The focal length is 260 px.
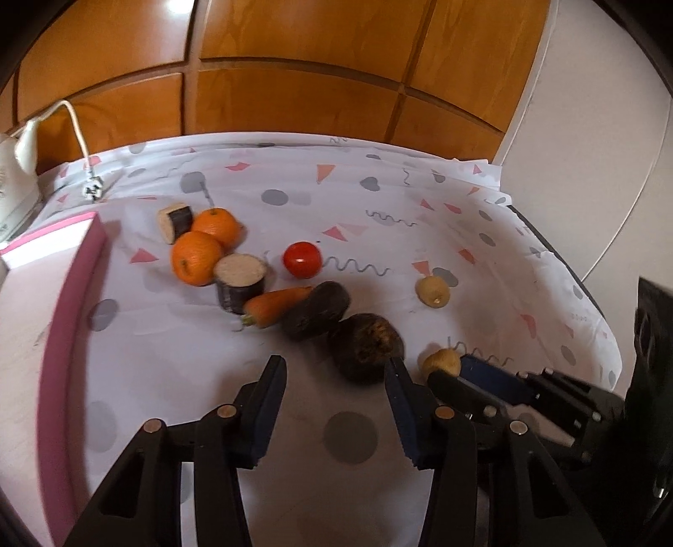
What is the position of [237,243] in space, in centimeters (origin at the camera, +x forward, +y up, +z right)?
(21.3, 4.3, -8.4)

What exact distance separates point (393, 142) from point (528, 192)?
1.314 ft

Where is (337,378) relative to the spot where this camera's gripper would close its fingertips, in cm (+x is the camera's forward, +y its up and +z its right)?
(1.9, -1.6, 0.3)

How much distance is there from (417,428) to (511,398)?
0.10 m

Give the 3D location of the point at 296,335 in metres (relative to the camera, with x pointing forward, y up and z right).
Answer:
(0.144, -0.024, -0.021)

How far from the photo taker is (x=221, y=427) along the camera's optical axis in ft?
0.22

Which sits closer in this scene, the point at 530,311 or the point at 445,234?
the point at 530,311

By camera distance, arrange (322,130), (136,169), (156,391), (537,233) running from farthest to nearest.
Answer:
(537,233) > (322,130) > (136,169) > (156,391)

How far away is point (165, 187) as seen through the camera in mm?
232

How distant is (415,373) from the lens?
6.51 inches

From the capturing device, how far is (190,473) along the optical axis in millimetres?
92

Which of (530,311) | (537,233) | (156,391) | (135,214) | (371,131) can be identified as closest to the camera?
(156,391)

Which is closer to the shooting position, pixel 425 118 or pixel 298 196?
pixel 298 196

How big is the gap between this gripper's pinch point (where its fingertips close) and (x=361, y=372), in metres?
0.02

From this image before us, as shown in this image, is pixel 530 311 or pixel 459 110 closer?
pixel 530 311

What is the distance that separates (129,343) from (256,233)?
0.15m

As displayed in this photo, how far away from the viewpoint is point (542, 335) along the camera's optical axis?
0.22 meters

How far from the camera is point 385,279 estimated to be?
223 mm

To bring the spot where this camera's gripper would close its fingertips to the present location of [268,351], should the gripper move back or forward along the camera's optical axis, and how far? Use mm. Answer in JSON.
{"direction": "forward", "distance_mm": 21}

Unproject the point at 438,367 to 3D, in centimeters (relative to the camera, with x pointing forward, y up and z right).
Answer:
(14.8, -4.6, 6.5)

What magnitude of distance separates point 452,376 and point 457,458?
0.09 m

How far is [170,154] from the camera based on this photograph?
29.8 centimetres

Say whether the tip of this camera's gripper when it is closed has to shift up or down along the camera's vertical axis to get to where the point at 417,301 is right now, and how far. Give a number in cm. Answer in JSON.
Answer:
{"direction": "up", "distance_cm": 2.8}

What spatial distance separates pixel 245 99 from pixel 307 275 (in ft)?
1.13

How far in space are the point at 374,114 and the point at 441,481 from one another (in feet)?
1.74

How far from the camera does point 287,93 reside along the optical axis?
32.9 centimetres

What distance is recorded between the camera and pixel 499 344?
198 millimetres
